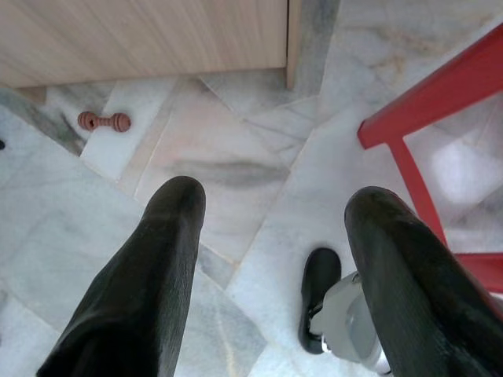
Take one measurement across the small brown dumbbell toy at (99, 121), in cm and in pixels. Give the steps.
True size ≈ 11.5 cm
Edges: (78, 121), (130, 122)
Size in pixels = √((130 - 78)² + (122 - 121)²) = 52 px
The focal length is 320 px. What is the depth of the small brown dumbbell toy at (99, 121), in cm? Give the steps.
Depth = focal length · true size / size in pixels = 320 · 11.5 / 52 = 70.8 cm
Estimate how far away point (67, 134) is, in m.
0.706
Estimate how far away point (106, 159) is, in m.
0.692
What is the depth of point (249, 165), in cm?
66.0
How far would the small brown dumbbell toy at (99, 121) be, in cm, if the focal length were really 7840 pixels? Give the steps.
Depth = focal length · true size / size in pixels = 7840 · 11.5 / 52 = 1733.8 cm
